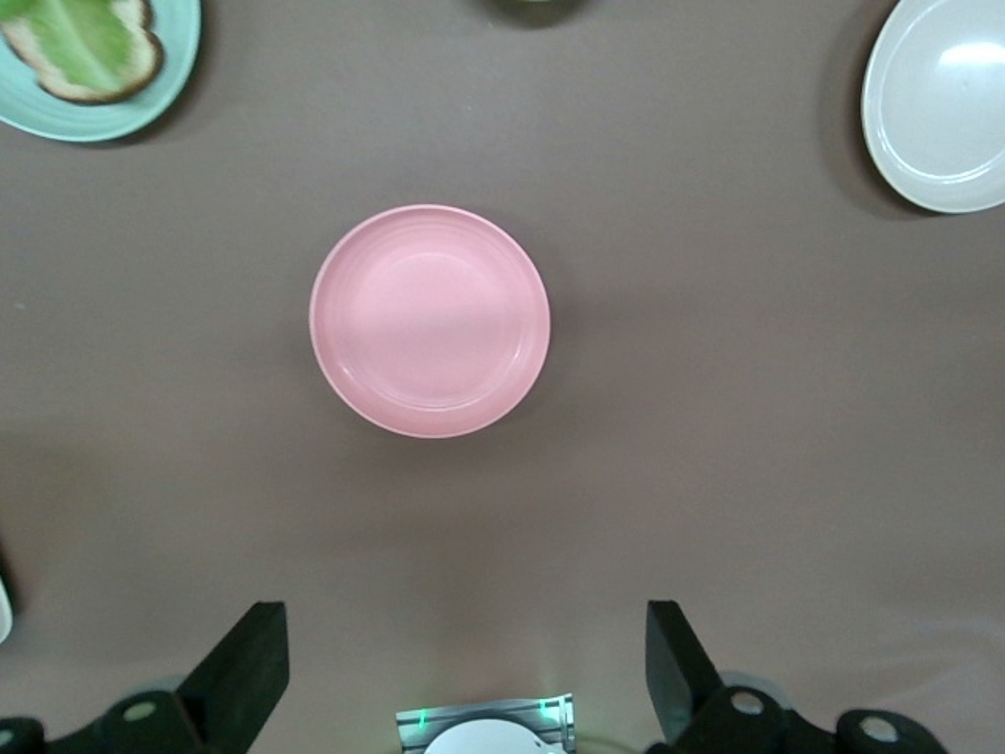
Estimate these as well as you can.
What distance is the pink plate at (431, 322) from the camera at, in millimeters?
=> about 525 mm
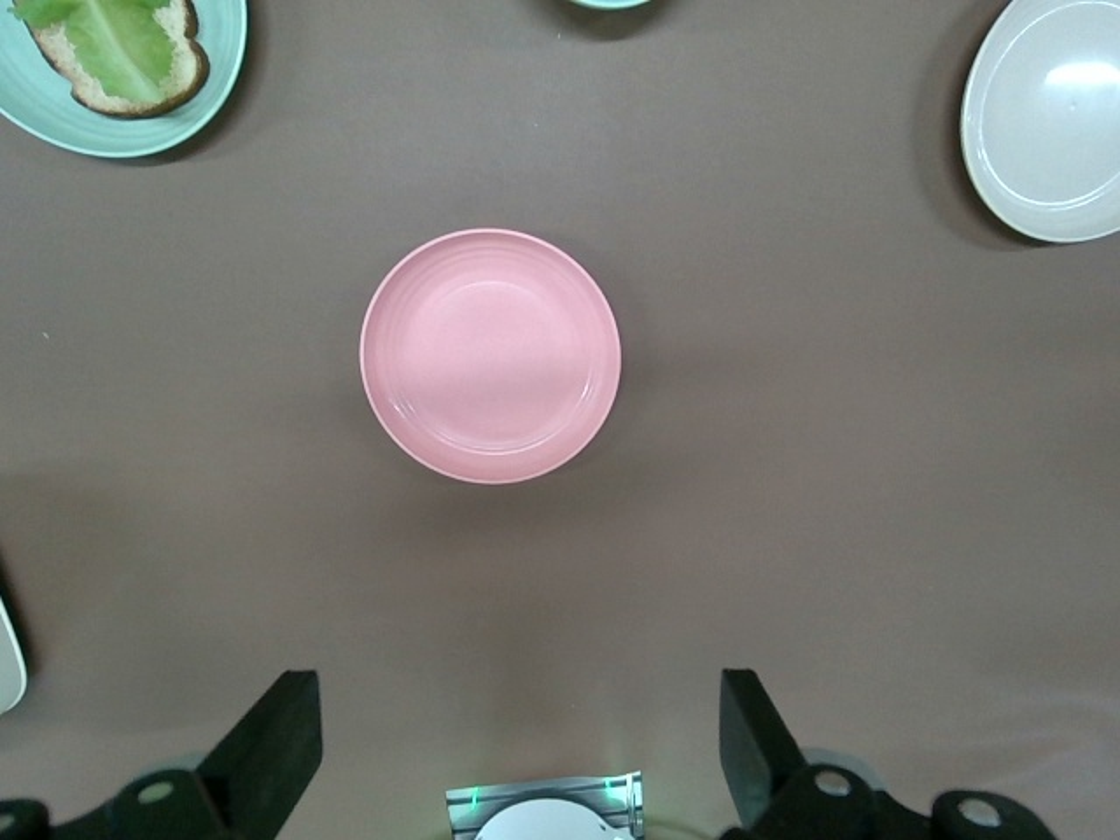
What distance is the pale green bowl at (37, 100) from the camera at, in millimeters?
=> about 455 mm
